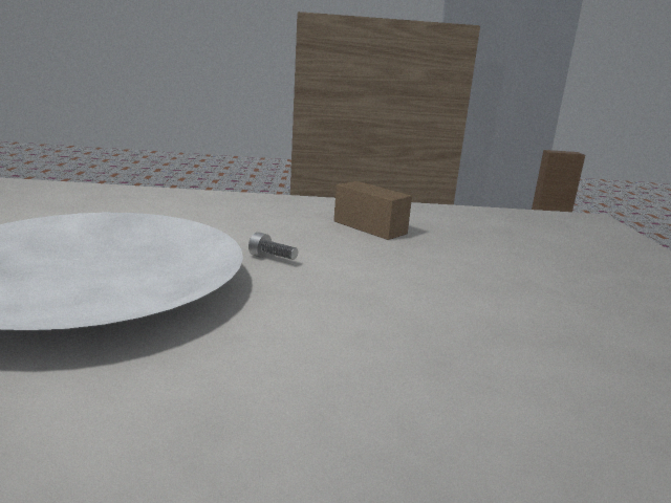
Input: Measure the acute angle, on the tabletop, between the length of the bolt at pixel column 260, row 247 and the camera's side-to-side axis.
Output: 28°
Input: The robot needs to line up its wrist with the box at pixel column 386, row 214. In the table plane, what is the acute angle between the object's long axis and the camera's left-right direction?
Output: 43°
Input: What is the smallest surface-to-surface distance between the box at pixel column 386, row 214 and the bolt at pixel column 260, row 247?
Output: 124 millimetres
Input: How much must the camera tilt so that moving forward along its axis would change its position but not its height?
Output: 20°
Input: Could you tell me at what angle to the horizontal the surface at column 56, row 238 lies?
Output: 25°
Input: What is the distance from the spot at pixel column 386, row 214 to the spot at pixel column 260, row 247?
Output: 150 millimetres
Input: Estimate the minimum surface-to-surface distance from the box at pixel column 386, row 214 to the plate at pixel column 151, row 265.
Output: 168 millimetres
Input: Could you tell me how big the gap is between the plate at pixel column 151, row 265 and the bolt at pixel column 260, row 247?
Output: 22 millimetres
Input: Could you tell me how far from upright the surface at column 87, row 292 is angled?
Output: 90°
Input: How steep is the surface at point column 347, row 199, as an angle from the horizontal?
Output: 90°
